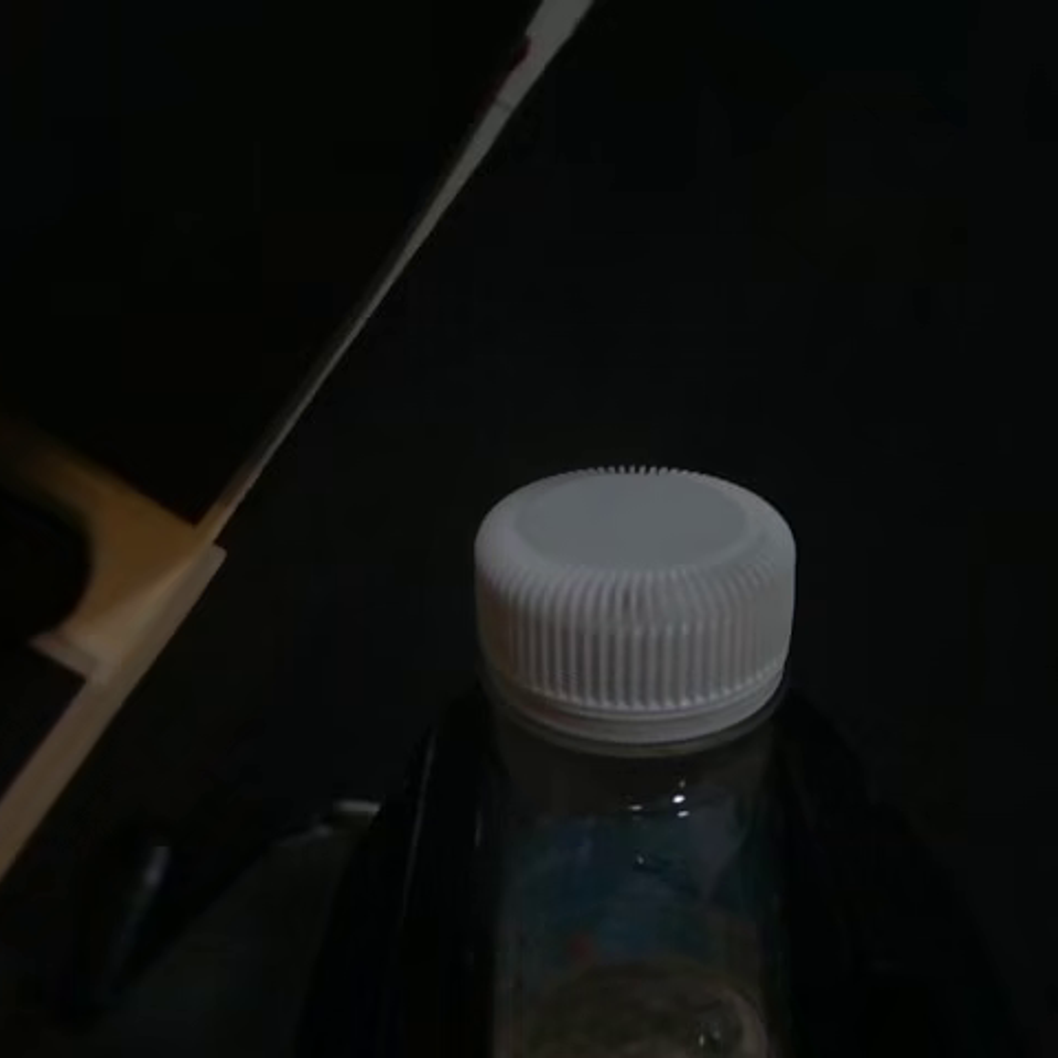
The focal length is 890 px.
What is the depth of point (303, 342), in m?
0.52
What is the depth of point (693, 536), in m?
0.07
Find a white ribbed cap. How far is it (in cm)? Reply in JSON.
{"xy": [635, 589], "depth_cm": 6.9}
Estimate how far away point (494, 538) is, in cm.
7.6
